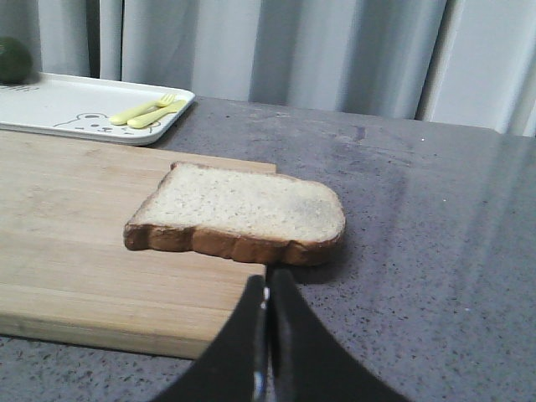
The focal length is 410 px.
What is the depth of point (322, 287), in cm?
26.6
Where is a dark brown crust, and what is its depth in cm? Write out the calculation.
Position in the image: (222, 244)
Edge pixels: (124, 240), (335, 246)
Size in pixels = √((335 - 124)² + (246 - 240)²) = 211 px
True size ≈ 13.1 cm
Depth = focal length · true size / size in pixels = 410 · 13.1 / 211 = 25.5 cm
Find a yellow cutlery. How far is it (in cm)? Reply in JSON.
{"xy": [146, 113], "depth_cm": 56.9}
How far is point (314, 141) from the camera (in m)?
0.557
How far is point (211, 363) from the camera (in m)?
0.072
